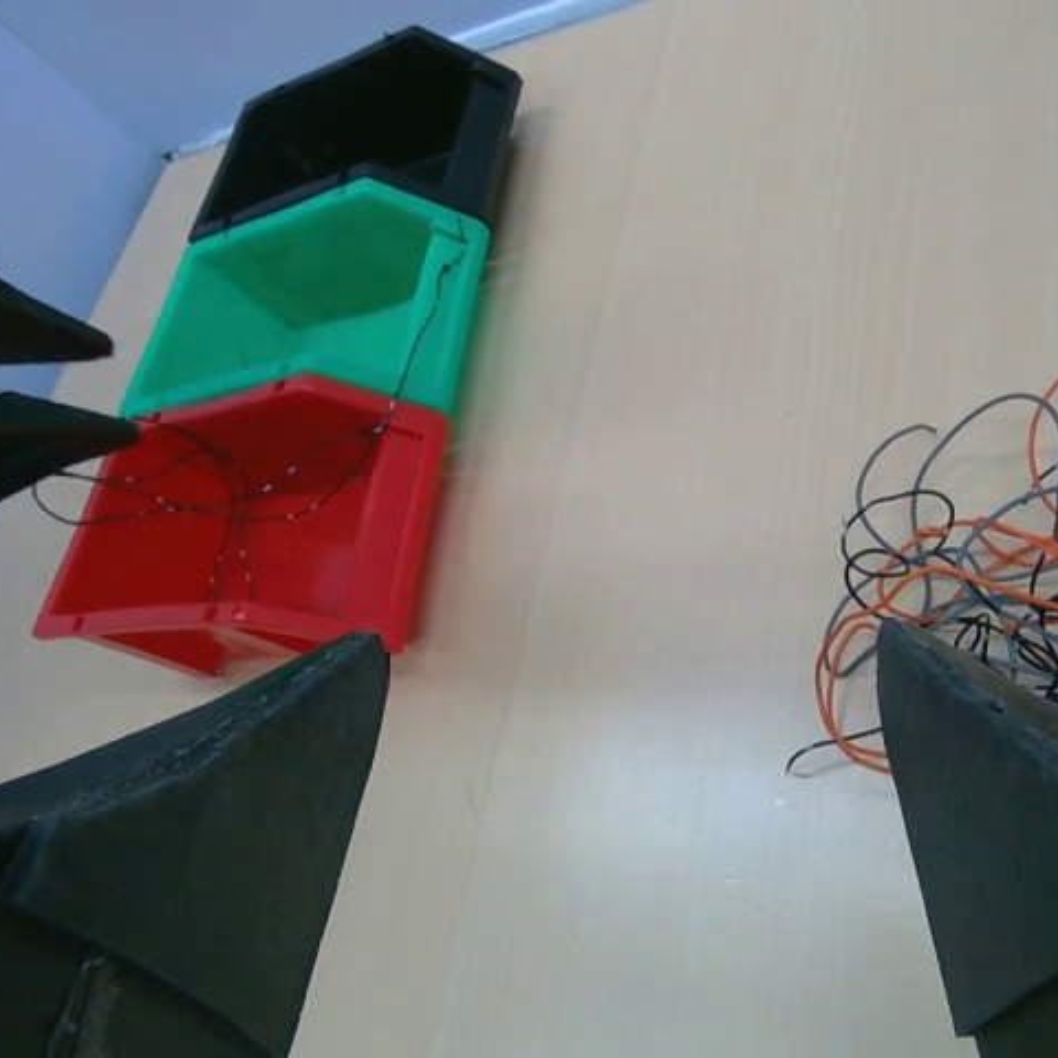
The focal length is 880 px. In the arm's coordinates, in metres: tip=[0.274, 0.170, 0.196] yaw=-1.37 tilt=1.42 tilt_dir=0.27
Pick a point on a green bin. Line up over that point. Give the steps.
Green bin: at (353, 285)
Where the gripper would land: (878, 835)
Gap right in the picture ≈ -0.252 m
Gap up in the picture ≈ 0.328 m
Picture right, in the arm's axes = (cos(yaw), sin(yaw)) = (cos(-1.37), sin(-1.37)) = (0.199, -0.980)
Picture up, in the arm's axes = (-sin(yaw), cos(yaw)) = (0.980, 0.199)
Move = gap right × picture right + gap up × picture up = -0.252 × (0.199, -0.980) + 0.328 × (0.980, 0.199) = (0.271, 0.312) m
New position = tip + move = (0.274, 0.170) + (0.271, 0.312) = (0.545, 0.482) m
Length of the move = √(0.271² + 0.312²) = 0.413 m
Lined up before moving (within 0.02 m)? 0.413 ≥ 0.02, so no
